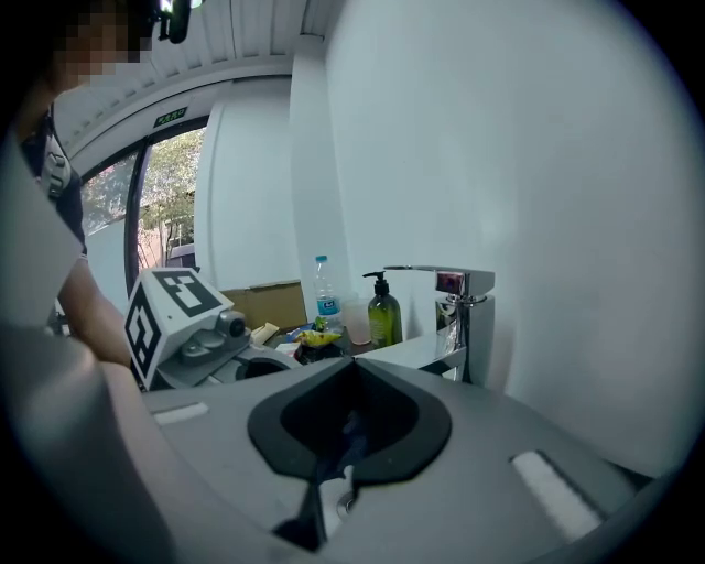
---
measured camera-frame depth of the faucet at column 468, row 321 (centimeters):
12.0
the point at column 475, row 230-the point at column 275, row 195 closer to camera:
point at column 475, row 230
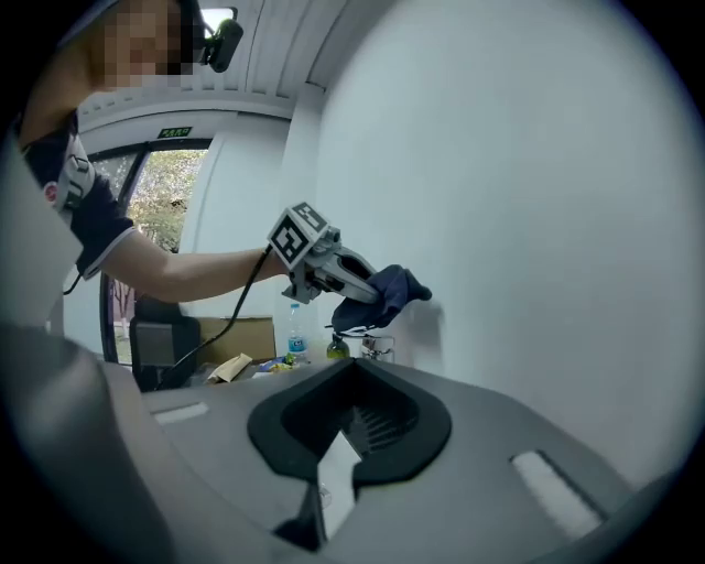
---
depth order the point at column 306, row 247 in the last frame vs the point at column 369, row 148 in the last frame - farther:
point at column 369, row 148 in the last frame
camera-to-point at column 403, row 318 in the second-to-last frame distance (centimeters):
35.3
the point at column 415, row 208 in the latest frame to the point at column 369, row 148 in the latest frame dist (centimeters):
28.9
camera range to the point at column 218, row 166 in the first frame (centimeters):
74.0
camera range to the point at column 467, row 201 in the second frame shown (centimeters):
19.3
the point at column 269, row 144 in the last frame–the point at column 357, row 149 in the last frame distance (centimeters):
112.5
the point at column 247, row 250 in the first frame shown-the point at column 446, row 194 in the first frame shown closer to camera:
point at column 446, row 194 in the first frame shown
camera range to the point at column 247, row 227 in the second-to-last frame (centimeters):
81.0
